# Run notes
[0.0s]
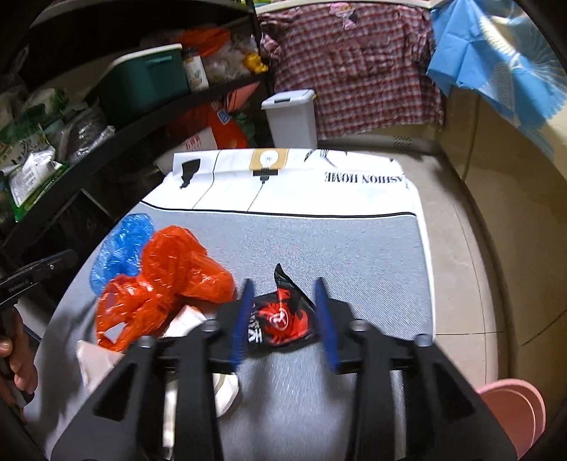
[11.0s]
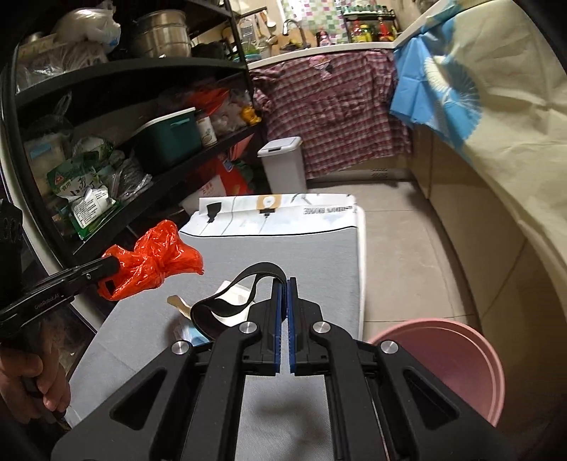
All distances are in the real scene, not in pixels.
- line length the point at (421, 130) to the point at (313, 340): 1.008 meters.
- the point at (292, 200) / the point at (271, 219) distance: 0.070 meters.
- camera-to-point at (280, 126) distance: 1.120 meters.
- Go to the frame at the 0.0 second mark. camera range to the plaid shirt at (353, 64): 0.697 meters.
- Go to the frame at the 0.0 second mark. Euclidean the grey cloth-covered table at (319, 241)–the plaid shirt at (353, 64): 0.920 meters.
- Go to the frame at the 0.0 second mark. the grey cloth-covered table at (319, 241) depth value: 0.213 meters.
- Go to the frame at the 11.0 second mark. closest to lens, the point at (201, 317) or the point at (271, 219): The point at (201, 317).
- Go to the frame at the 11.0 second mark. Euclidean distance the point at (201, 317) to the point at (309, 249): 0.270 meters.
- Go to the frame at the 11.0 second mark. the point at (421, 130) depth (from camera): 0.731 meters.
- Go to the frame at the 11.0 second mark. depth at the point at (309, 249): 0.379 meters.
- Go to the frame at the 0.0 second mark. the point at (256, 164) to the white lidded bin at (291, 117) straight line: 0.576 meters.
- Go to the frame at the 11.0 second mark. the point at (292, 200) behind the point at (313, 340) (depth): 0.434 meters.
